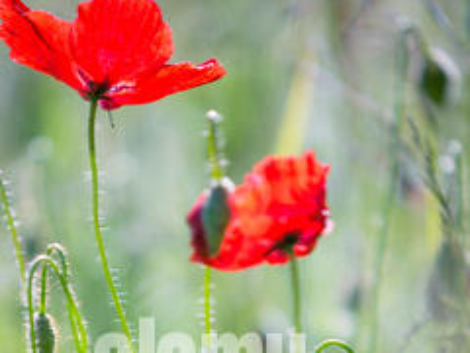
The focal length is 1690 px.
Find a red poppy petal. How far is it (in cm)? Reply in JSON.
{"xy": [165, 83], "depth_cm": 52.4}
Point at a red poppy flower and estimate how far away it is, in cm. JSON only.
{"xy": [102, 50], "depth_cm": 51.8}
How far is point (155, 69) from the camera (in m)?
0.525
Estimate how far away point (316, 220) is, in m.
0.547
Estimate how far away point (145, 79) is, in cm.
52.7
